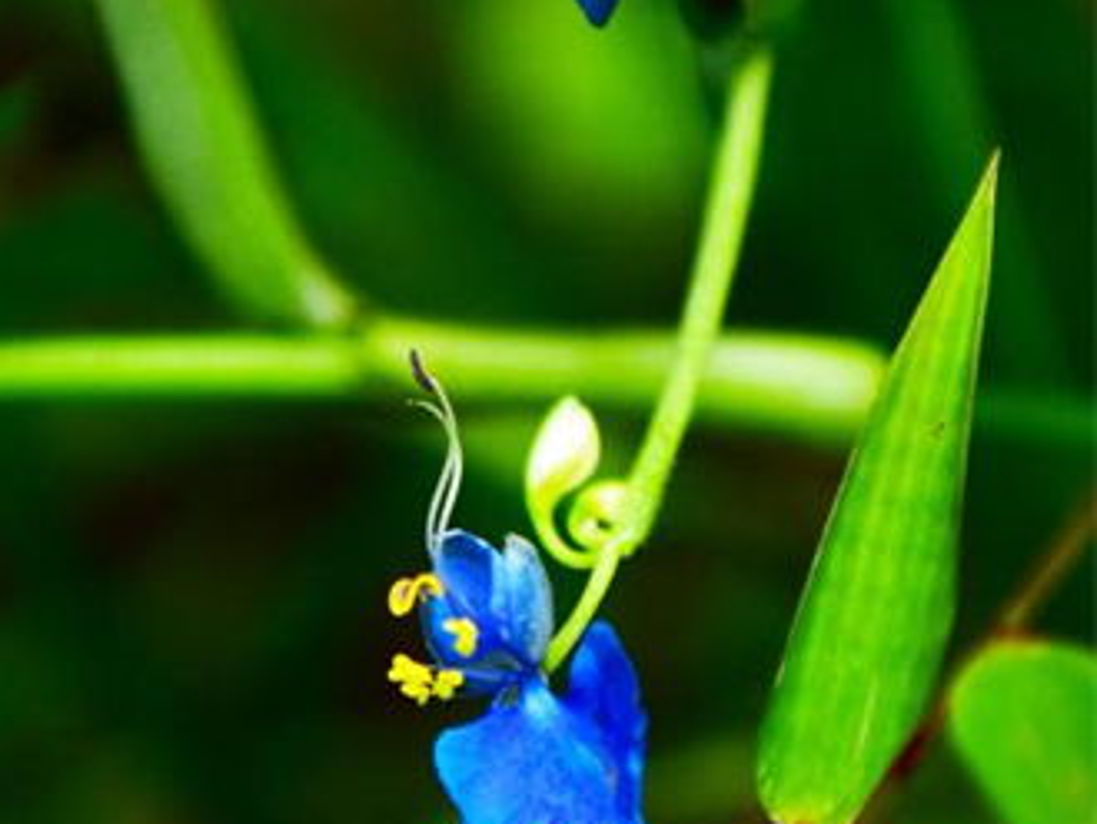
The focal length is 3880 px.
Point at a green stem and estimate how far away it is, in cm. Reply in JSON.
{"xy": [693, 333], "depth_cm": 14.1}
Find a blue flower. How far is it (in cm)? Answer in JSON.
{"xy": [530, 729], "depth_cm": 13.5}
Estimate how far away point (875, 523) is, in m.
0.14
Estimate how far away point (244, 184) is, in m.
0.17
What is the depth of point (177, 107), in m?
0.17
